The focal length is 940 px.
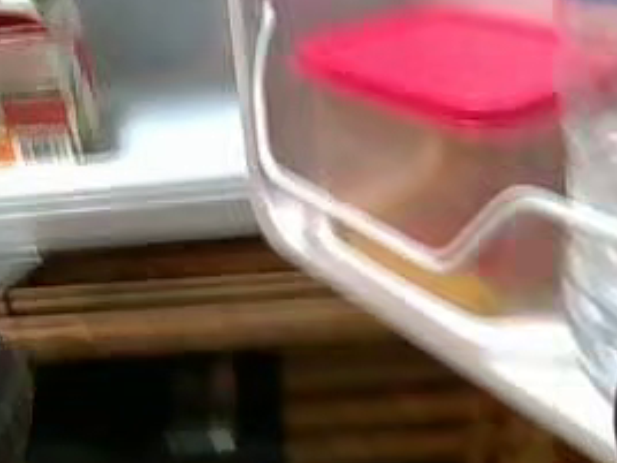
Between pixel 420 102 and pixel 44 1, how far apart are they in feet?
1.00

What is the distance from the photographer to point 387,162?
11.09 inches

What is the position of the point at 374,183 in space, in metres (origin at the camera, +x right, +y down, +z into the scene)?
(0.019, -0.015, 0.290)

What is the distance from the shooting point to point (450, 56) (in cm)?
27.4

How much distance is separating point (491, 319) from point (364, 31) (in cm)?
10.8

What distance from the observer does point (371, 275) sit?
0.918 feet

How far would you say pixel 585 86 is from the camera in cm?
18.7

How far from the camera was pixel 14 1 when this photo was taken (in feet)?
1.53

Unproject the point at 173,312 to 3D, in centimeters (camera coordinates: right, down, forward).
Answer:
(-6.6, 3.9, 44.4)

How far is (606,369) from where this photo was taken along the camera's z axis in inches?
8.39

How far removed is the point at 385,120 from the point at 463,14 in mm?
55

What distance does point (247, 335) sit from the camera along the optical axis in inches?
17.17

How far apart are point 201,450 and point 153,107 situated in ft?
0.73

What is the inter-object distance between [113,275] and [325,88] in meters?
0.24

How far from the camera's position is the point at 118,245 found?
0.49 meters

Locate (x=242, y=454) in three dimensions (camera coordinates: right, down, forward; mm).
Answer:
(-44, 145, 595)

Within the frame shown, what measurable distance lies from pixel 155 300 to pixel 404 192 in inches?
8.42

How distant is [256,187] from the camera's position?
0.33 meters
